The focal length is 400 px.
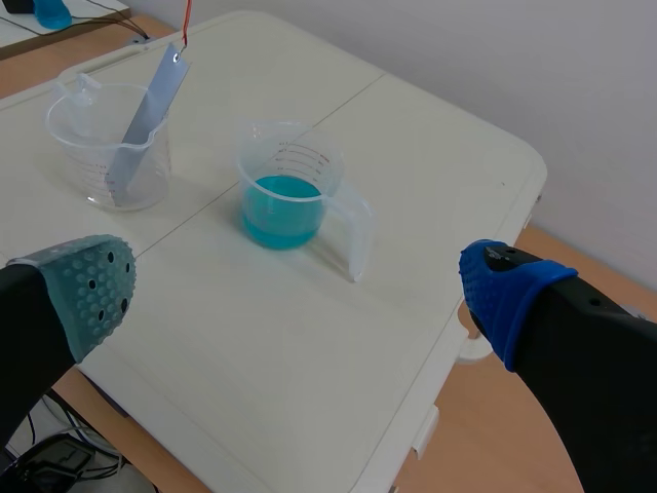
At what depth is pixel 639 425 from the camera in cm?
6.2

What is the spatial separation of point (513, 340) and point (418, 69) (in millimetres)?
719

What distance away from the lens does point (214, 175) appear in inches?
16.92

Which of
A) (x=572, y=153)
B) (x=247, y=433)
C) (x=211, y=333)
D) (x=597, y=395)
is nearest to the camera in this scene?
(x=597, y=395)

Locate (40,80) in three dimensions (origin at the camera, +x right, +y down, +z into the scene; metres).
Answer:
(-0.585, -0.325, 0.788)

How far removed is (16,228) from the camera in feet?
1.150

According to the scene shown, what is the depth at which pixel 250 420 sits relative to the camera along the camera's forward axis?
0.290 metres

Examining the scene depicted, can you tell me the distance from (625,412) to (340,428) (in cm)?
26.2

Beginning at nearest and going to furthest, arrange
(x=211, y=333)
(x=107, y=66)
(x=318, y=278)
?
(x=211, y=333) → (x=318, y=278) → (x=107, y=66)

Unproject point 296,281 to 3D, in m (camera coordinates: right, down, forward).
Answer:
(-0.035, 0.035, 0.368)

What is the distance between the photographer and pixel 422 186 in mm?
476

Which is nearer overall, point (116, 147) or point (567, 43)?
point (116, 147)

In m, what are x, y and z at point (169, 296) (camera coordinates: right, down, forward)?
(-0.139, 0.044, 0.337)

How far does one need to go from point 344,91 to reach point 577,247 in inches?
21.29

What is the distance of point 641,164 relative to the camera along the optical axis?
60.2cm

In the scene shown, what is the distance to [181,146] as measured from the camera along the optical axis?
44.8cm

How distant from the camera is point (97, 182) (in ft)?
1.121

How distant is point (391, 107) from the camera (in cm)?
56.1

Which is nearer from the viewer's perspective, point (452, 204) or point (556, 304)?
point (556, 304)

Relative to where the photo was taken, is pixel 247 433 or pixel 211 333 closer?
pixel 247 433

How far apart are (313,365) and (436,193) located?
10.07 inches

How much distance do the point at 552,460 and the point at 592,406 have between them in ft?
1.750

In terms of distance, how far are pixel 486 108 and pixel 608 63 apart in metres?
0.185
